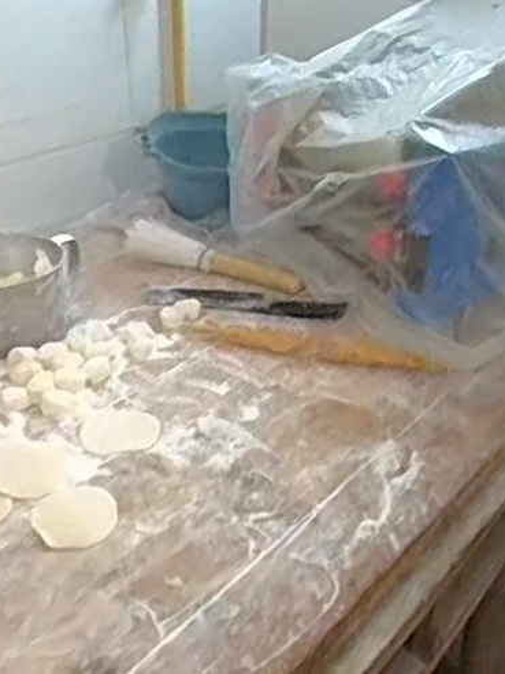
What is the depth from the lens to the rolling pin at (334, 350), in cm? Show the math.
Edges: (193, 331), (441, 365)
True size across the line of sight ≈ 29.2 cm
Size in pixels = sqrt((441 - 193)^2 + (365 - 331)^2) = 250 px
Focal length ≈ 800 px
Depth = focal length * true size / size in pixels = 800 * 29.2 / 250 = 93.4 cm
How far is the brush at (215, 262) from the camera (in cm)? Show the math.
Edges: (123, 232), (303, 287)
True size across the line of sight ≈ 25.5 cm
Size in pixels = sqrt((303 - 123)^2 + (287 - 232)^2) = 188 px
Depth = focal length * true size / size in pixels = 800 * 25.5 / 188 = 108.5 cm
